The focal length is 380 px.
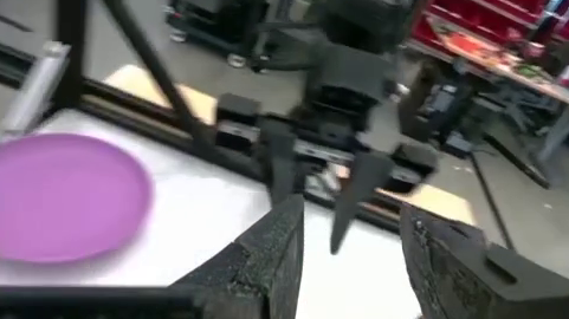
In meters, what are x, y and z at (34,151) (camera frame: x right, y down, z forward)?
(-0.298, -0.010, 0.475)

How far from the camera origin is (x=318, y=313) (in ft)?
1.521

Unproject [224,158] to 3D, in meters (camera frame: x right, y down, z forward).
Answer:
(-0.090, -0.002, 0.589)

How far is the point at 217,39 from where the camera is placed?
8.389 feet

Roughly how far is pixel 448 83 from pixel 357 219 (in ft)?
7.360

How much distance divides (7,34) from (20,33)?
57 mm

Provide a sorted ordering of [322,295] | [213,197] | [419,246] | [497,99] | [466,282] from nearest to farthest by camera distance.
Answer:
1. [466,282]
2. [419,246]
3. [322,295]
4. [213,197]
5. [497,99]

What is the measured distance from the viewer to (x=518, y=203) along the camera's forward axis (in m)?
2.550

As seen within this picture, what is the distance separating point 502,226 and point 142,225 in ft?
7.904

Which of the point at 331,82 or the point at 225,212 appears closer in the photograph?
the point at 331,82

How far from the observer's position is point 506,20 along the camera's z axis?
347.8cm

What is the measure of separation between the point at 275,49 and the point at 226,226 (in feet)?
8.371

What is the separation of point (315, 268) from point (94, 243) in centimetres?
26.5

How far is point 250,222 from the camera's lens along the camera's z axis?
533 mm

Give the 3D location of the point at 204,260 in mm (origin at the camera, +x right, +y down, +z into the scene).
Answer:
(-94, 119, 466)

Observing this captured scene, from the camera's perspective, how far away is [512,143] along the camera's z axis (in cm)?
316.6

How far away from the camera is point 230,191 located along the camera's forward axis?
1.841ft

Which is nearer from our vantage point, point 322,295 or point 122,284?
point 122,284

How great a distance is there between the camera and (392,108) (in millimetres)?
3039

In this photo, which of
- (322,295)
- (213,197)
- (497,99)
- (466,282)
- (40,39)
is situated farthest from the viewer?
(497,99)

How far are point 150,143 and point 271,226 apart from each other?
534mm

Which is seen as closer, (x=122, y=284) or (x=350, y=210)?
(x=350, y=210)

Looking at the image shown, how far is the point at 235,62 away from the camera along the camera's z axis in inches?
104.05
